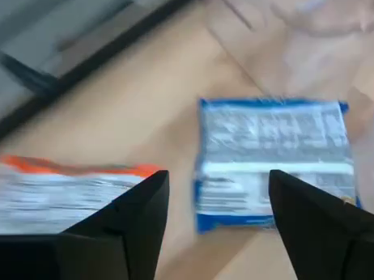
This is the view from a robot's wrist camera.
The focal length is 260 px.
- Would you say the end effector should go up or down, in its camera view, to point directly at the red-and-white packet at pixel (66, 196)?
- That's a move down.
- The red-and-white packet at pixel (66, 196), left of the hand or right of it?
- Left, judging by the image.
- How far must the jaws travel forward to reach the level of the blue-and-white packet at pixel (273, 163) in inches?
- About 3.4 in along the axis.
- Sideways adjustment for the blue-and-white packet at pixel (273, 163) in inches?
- 2.0 in right, roughly.
